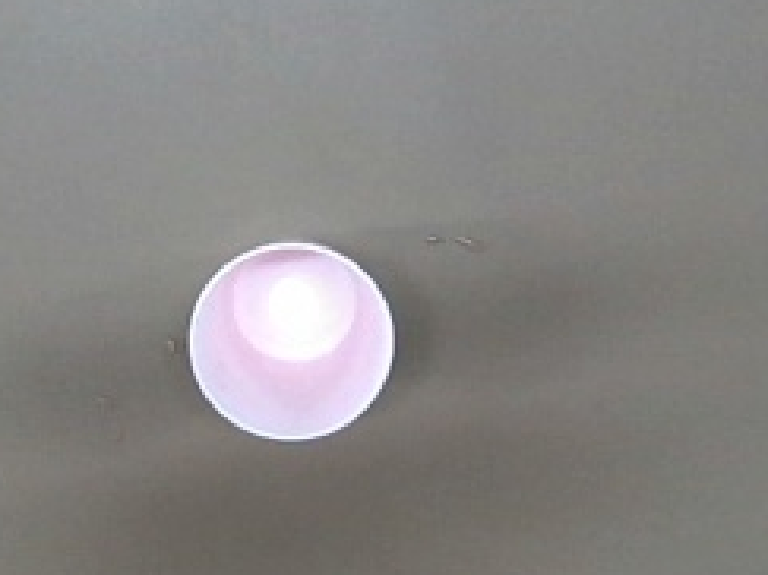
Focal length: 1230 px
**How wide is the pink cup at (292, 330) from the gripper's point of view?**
86 mm.

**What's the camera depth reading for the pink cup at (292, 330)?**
541 mm.

